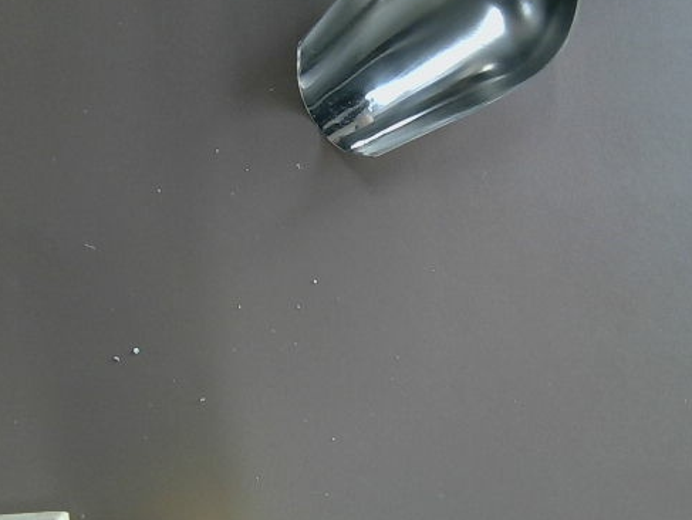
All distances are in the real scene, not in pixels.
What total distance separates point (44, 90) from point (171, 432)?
0.195 metres

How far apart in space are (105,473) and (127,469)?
0.038ft

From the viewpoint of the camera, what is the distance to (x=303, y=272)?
359mm

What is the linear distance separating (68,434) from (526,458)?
0.826ft

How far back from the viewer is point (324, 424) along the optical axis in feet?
1.184

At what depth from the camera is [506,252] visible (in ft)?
1.191

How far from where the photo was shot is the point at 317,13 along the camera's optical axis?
358 mm

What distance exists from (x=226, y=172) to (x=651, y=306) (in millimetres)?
248

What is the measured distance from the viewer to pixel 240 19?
356 mm

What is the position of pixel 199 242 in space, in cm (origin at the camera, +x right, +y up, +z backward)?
(-7.9, 1.0, -35.6)

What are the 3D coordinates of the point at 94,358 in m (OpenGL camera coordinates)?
(-0.135, -0.053, -0.355)

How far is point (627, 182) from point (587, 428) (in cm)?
14.0

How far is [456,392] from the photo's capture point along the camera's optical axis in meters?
0.363

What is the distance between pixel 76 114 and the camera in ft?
1.158

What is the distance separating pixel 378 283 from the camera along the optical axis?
0.361 m

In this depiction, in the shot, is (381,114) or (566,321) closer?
(381,114)

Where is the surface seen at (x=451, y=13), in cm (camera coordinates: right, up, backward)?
(5.2, 12.3, -32.9)

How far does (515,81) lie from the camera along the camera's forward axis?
333 mm

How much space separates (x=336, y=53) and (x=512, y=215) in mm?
129
